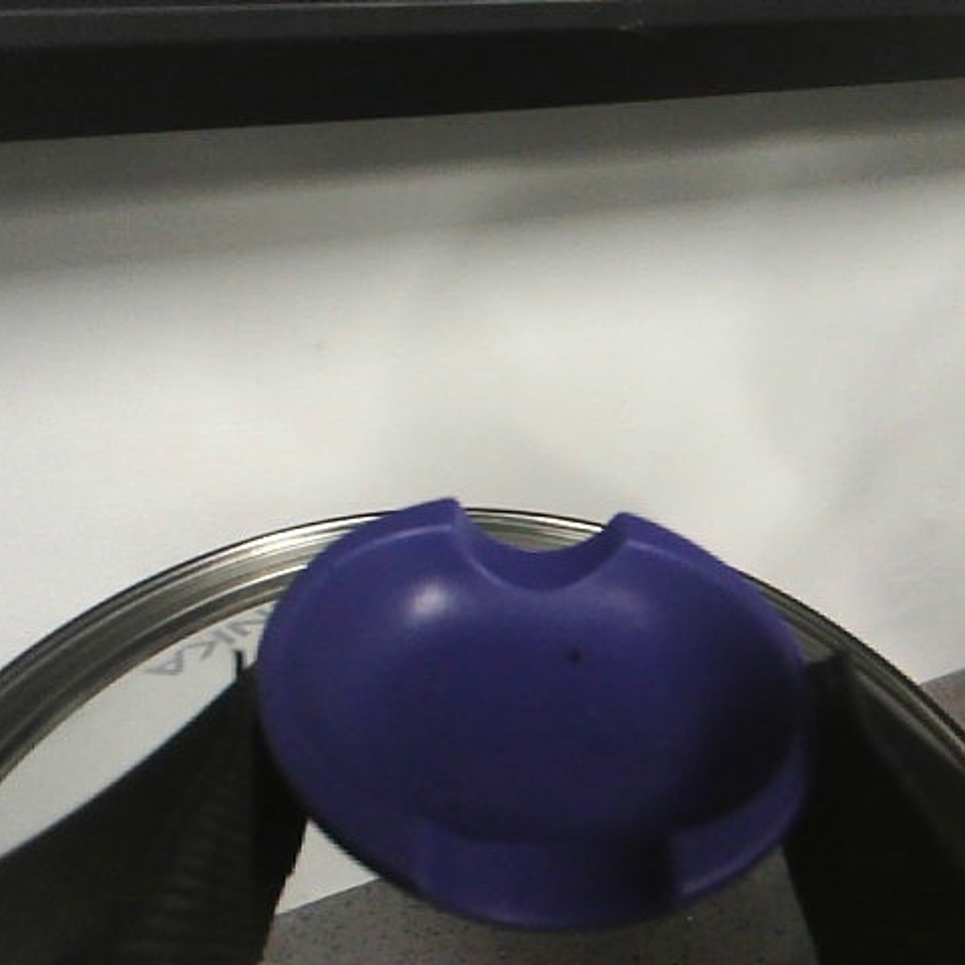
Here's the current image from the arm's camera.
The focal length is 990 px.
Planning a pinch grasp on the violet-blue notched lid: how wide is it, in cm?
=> about 5.6 centimeters
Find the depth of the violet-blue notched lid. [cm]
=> about 11.1 centimeters
